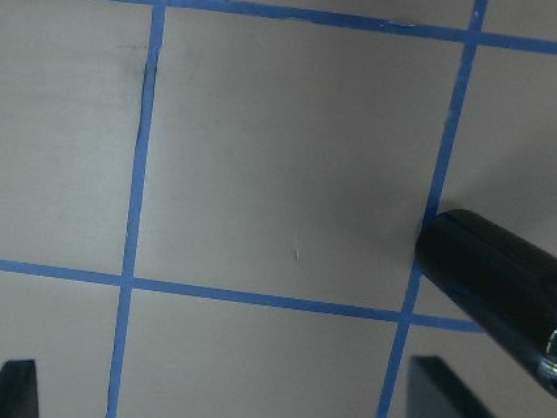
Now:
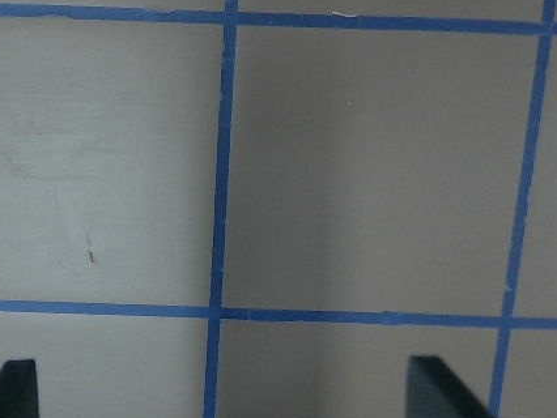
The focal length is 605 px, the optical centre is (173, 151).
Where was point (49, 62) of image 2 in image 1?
[284, 63]
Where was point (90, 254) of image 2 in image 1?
[295, 252]
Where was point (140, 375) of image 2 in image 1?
[323, 369]
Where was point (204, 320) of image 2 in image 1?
[394, 324]
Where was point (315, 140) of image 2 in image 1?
[533, 164]
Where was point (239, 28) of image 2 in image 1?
[479, 48]
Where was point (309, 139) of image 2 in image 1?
[527, 162]
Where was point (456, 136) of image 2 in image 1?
out of view
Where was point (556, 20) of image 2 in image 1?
out of view
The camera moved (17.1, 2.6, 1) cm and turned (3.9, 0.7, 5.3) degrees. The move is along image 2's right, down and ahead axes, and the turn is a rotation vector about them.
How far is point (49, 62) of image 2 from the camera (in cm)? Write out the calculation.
In image 1: (284, 63)
Lens distortion: small
Corrected for the turn = (284, 63) rotated by (-3.9, -0.7, -5.3) degrees = (269, 95)
Parallax in x = 269 - 49 = 220 px
Pixels from centre = 269 - 173 = 96 px
Depth = (focal length * move right - pixels from centre * move ahead) / parallax = (605 * 17.1 - 96 * 1) / 220 = (10345.5 - 96) / 220 = 10249.5 / 220 = 46.6 cm
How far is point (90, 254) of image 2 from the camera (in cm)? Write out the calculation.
In image 1: (295, 252)
Lens distortion: small
Corrected for the turn = (295, 252) rotated by (-3.9, -0.7, -5.3) degrees = (300, 283)
Parallax in x = 300 - 90 = 210 px
Pixels from centre = 300 - 173 = 127 px
Depth = (focal length * move right - pixels from centre * move ahead) / parallax = (605 * 17.1 - 127 * 1) / 210 = (10345.5 - 127) / 210 = 10218.5 / 210 = 48.7 cm
